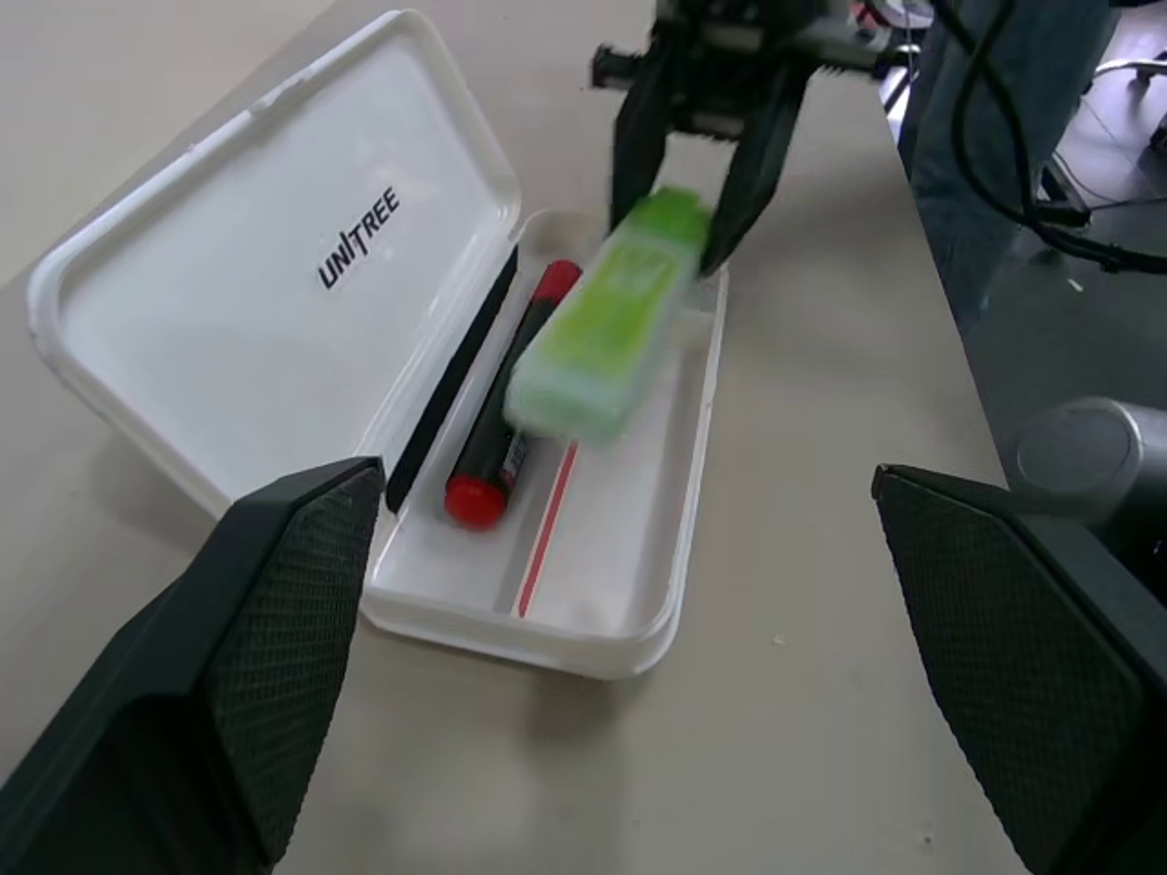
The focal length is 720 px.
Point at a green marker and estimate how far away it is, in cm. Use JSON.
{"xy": [580, 374], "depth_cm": 16.5}
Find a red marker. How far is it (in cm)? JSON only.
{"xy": [484, 474], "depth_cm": 20.5}
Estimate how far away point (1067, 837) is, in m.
0.06
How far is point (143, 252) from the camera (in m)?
0.16
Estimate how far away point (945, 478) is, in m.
0.09
